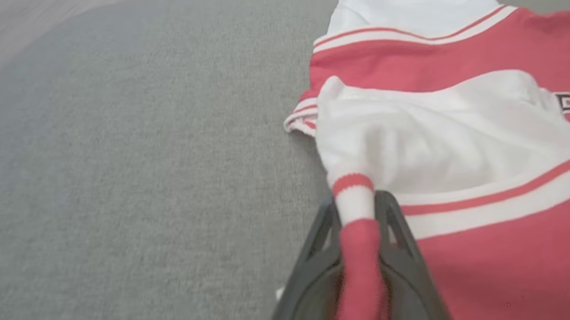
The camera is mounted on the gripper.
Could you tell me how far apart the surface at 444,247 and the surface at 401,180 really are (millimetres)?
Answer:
29 mm.
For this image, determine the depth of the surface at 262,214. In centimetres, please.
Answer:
17.7 cm.
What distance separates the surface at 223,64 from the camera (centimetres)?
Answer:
27.4 cm.
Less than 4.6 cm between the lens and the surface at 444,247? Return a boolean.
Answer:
False
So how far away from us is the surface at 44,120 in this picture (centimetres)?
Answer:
26.1 cm.
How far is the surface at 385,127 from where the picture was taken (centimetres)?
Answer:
14.4 cm.
